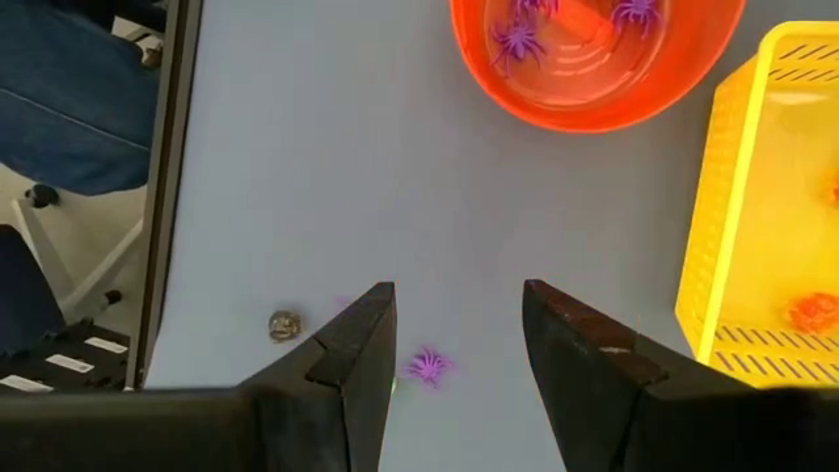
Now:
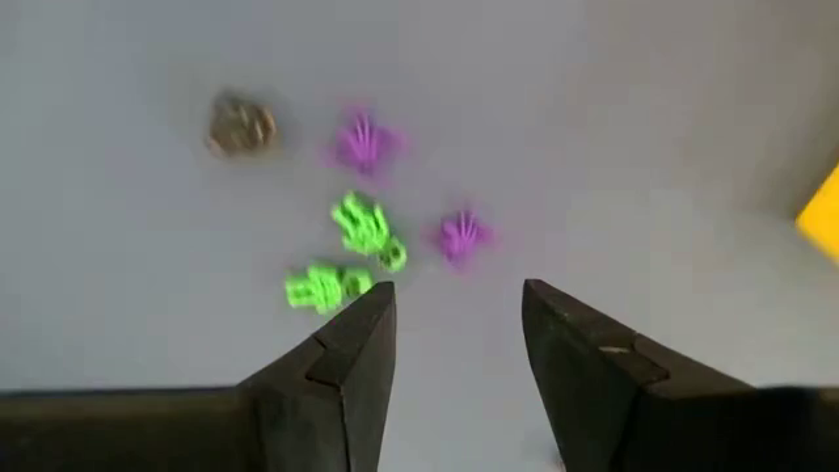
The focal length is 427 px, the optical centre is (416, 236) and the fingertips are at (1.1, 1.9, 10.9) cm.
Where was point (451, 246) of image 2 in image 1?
[422, 373]
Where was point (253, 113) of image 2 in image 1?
[291, 319]
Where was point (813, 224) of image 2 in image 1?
[680, 314]
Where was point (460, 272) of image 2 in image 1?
[435, 389]
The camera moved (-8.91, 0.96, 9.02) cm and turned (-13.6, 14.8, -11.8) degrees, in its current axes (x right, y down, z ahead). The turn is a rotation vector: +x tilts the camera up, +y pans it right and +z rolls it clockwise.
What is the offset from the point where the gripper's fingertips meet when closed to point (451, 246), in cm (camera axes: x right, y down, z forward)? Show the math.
In image 1: (422, 373)
Lens distortion: small
Without the rotation = (422, 373) rotated by (13.6, -14.8, 11.8) degrees = (294, 257)
Shift in x = 294 - 451 = -157 px
Pixels from centre = 294 - 416 = -122 px
Depth = (focal length · move right - pixels from centre · move ahead) / shift = (427 · (-8.91) - (-122) · 9.02) / (-157) = (-3804.57 - (-1100.44)) / (-157) = -2704.13 / (-157) = 17.2 cm
Right of the camera = (x - centre x) · depth / focal length = (451 - 416) · 17.2 / 427 = 1.4 cm
Down from the camera = (y - centre y) · depth / focal length = (246 - 236) · 17.2 / 427 = 0.4 cm
Offset = (right, down, depth) - fingertips = (1.4, 0.4, 17.2) - (1.1, 1.9, 10.9) = (0.3, -1.5, 6.3) cm
If I closed now, would that point be between the fingertips? no
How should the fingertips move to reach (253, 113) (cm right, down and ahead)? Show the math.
In image 1: (291, 319)
Lens distortion: small
Without the rotation = (291, 319) rotated by (13.6, -14.8, 11.8) degrees = (155, 178)
Shift in x = 155 - 253 = -98 px
Pixels from centre = 155 - 416 = -261 px
Depth = (focal length · move right - pixels from centre · move ahead) / shift = (427 · (-8.91) - (-261) · 9.02) / (-98) = (-3804.57 - (-2354.22)) / (-98) = -1450.35 / (-98) = 14.8 cm
Right of the camera = (x - centre x) · depth / focal length = (253 - 416) · 14.8 / 427 = -5.6 cm
Down from the camera = (y - centre y) · depth / focal length = (113 - 236) · 14.8 / 427 = -4.3 cm
Offset = (right, down, depth) - fingertips = (-5.6, -4.3, 14.8) - (1.1, 1.9, 10.9) = (-6.7, -6.2, 3.9) cm
If I closed now, would that point be between the fingertips? no
